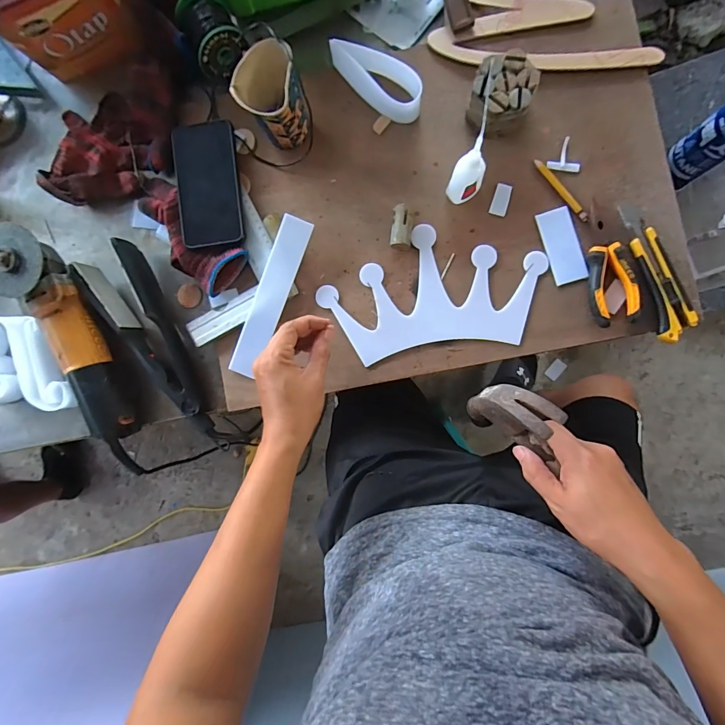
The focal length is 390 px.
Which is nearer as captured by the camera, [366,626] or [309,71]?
[366,626]

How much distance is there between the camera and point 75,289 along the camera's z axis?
501 mm

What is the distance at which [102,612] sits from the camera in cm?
107.8

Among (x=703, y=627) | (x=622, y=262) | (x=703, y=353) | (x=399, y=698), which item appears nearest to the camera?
(x=399, y=698)

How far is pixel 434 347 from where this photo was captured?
498 mm

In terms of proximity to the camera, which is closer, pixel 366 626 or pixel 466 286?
pixel 366 626

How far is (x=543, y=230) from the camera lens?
0.487 meters

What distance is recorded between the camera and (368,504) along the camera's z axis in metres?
0.480

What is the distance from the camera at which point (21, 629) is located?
3.400ft

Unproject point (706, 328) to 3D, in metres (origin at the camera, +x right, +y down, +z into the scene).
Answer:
(1.035, -0.102, 1.173)

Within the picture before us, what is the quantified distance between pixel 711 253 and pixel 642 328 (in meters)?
0.238

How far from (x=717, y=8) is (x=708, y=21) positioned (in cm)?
4.2

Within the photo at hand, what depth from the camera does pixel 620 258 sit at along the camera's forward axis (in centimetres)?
46.3

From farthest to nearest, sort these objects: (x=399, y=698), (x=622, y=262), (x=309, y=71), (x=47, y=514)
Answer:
(x=47, y=514)
(x=309, y=71)
(x=622, y=262)
(x=399, y=698)

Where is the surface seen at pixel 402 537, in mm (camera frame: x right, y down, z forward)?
(44, 192, 427)

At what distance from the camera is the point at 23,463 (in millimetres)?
1331

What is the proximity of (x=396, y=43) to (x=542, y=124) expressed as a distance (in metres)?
0.225

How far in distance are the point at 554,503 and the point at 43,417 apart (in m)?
0.665

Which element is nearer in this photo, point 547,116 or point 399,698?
point 399,698

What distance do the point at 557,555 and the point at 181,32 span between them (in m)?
0.756

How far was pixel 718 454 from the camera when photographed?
1.161 meters

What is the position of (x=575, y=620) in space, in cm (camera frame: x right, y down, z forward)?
(15.7, 19.0, 28.8)

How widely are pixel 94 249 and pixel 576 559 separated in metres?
0.725
